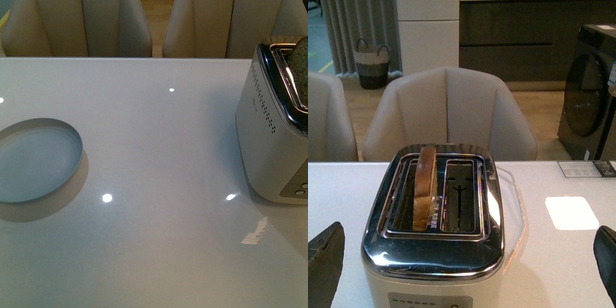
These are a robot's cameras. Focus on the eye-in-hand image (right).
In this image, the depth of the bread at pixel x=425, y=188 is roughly 34.5 centimeters.
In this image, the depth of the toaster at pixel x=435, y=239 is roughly 30.5 centimeters.
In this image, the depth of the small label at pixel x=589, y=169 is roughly 77.4 centimeters.
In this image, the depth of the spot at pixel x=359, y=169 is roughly 77.0 centimeters.
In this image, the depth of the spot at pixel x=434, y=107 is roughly 93.5 centimeters.
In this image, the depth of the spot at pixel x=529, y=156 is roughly 86.9 centimeters.
